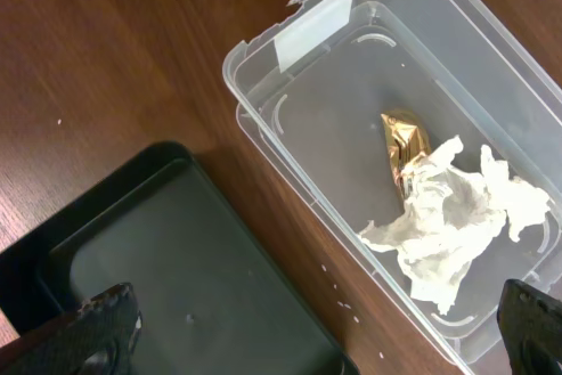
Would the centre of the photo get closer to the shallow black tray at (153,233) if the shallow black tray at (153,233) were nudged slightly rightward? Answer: yes
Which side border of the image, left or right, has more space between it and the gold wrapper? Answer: left
